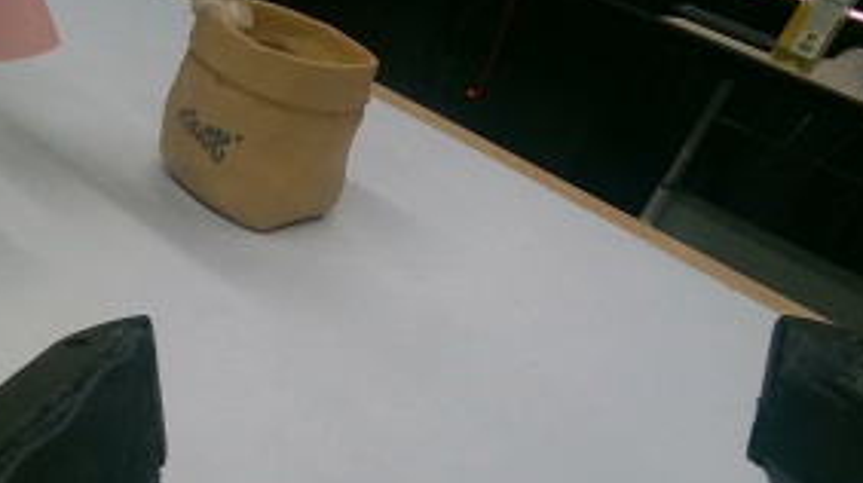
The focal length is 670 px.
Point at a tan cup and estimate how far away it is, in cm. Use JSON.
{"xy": [270, 90], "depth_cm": 25.3}
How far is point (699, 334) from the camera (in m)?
0.340
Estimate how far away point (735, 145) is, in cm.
160.3
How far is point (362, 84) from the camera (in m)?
0.269
